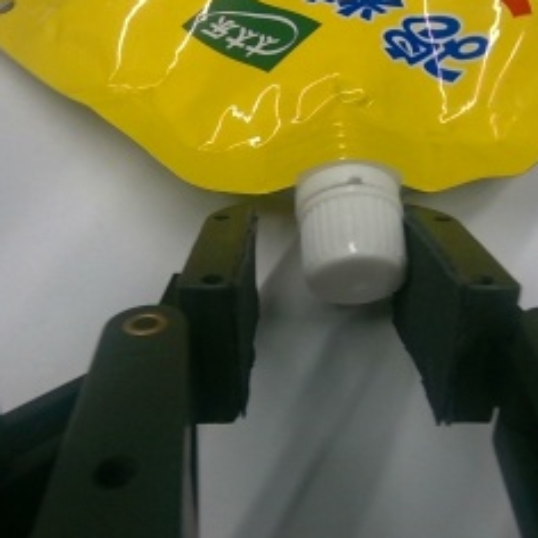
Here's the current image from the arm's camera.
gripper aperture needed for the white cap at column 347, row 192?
About 18 millimetres across.
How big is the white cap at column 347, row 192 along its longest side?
Estimated 26 millimetres.
